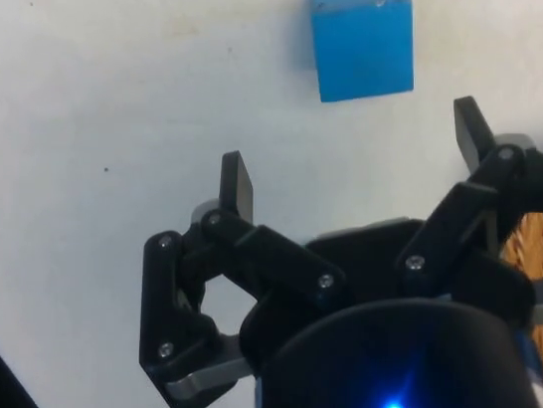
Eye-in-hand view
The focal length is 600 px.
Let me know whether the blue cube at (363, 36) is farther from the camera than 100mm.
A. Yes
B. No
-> A. Yes
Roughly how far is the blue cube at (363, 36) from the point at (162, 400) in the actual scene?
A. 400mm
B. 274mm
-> A. 400mm
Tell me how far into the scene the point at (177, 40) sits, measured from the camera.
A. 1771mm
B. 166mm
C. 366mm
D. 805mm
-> C. 366mm
